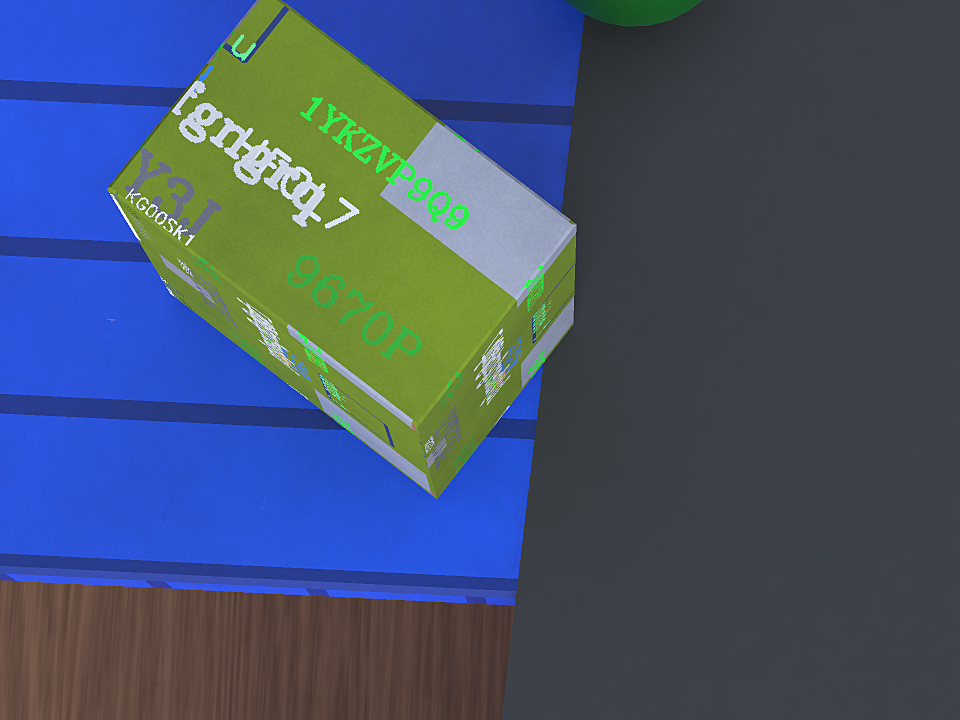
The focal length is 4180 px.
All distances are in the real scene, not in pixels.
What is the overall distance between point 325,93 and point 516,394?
17.8 cm

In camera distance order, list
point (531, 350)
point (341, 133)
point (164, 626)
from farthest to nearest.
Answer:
point (164, 626) → point (531, 350) → point (341, 133)

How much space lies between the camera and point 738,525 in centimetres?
116.6

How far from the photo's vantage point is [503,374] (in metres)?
1.09

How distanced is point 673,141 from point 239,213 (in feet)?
0.69

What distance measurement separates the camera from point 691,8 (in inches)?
45.64

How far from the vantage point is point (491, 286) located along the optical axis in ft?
3.29

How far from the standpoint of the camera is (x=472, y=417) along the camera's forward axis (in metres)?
1.10

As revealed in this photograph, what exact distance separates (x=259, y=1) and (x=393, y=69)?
17.5 centimetres

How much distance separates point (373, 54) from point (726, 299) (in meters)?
0.12

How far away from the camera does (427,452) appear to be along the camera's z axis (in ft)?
3.47

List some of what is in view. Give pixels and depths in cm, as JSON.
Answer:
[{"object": "box", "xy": [351, 243], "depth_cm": 100.5}]

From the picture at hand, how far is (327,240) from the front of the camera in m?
1.00

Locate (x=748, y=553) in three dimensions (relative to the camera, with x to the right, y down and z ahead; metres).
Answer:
(0.075, 0.054, 1.165)

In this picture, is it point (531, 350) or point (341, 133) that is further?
point (531, 350)

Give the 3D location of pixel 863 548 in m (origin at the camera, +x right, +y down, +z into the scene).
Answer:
(0.107, 0.052, 1.164)

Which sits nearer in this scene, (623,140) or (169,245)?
(169,245)

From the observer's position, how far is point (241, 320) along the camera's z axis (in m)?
1.08
